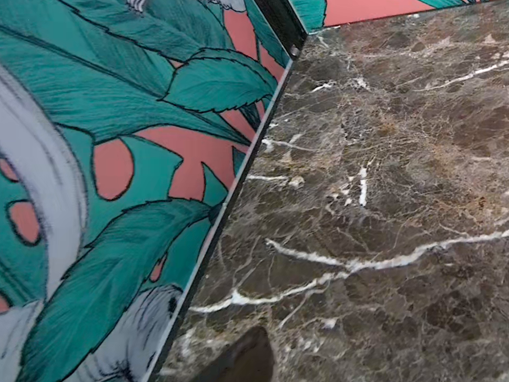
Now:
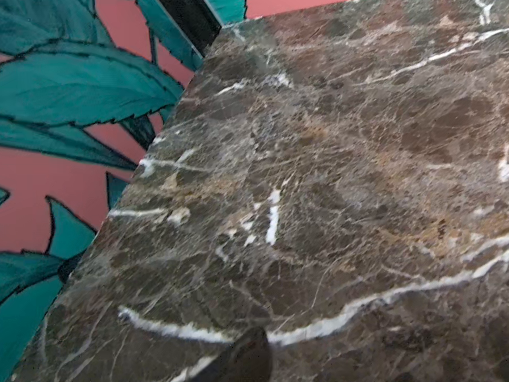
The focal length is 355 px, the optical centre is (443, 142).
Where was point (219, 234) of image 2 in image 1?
[326, 196]
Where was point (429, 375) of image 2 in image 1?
[471, 293]
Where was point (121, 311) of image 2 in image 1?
[267, 241]
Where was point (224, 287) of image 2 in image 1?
[334, 231]
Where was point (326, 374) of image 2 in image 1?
[405, 288]
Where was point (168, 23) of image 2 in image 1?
[267, 29]
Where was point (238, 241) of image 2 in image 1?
[340, 201]
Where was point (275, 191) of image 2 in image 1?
[363, 169]
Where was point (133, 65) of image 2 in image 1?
[246, 64]
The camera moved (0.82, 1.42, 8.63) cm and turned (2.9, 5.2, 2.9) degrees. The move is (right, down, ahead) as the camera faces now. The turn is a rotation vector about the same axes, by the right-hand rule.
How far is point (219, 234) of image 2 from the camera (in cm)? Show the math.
Match in image 1: (326, 196)
Lens distortion: small, but non-square pixels can throw off triangulation
Estimated depth: about 22.2 cm
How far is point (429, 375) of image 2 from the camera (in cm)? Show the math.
Match in image 1: (471, 293)
Lens distortion: small, but non-square pixels can throw off triangulation
Estimated depth: about 15.6 cm
